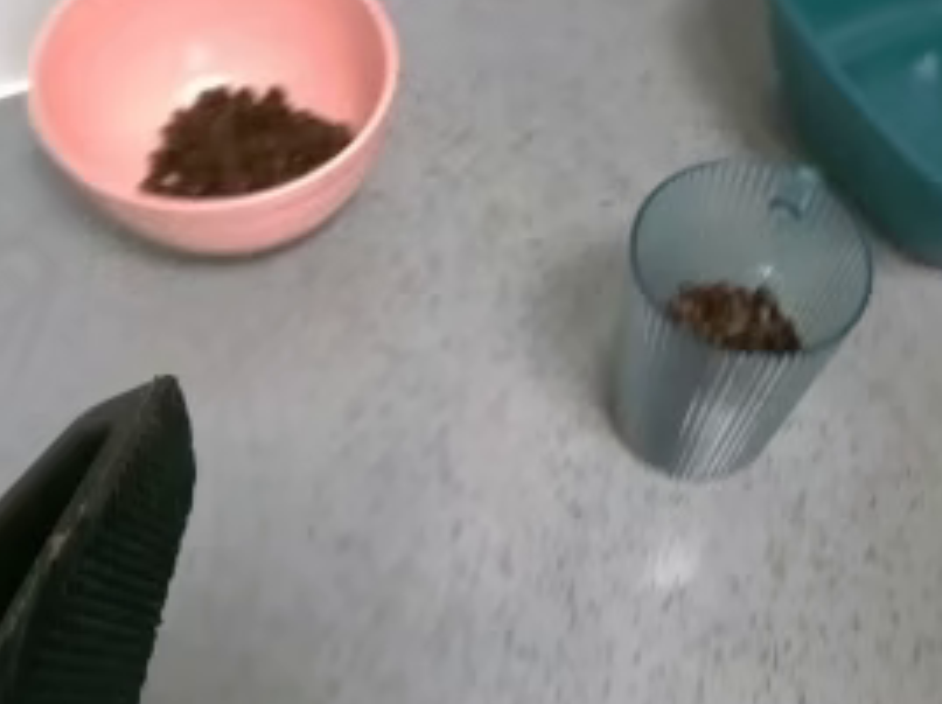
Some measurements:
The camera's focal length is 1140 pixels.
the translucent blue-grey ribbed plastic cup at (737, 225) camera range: 16.4 in
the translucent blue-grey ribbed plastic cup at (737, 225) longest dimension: 4.8 in
